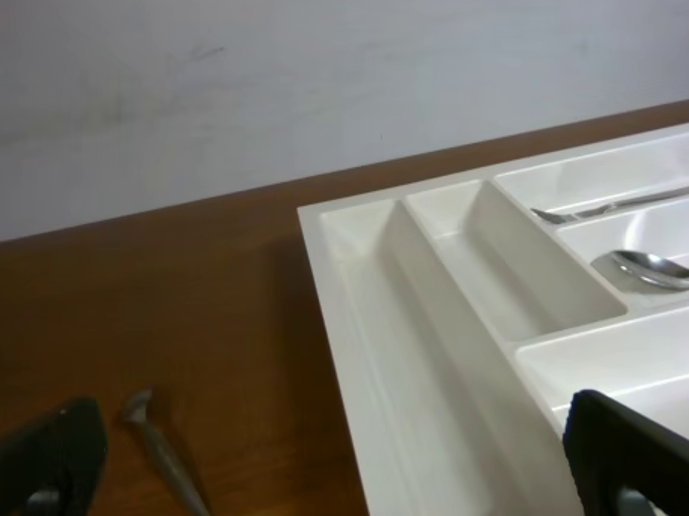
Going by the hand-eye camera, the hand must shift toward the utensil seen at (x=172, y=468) down.
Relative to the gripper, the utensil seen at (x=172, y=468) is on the left.
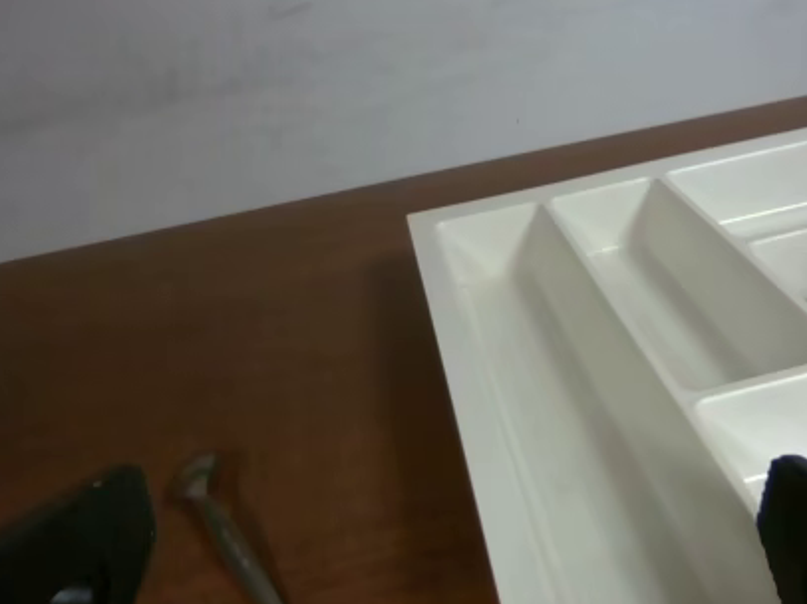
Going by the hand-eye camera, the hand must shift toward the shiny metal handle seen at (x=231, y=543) down.
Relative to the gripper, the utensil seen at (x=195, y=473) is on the left.
